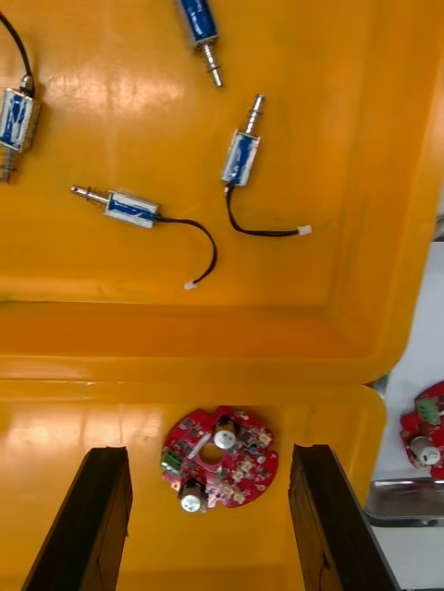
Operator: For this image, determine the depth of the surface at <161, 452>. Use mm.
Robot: 292
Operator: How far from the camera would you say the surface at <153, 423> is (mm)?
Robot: 282
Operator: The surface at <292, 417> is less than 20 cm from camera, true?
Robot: No.
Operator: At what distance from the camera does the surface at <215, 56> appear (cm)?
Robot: 20.2
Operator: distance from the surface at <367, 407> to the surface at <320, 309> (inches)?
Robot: 2.9
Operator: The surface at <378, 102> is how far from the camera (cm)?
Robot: 20.3
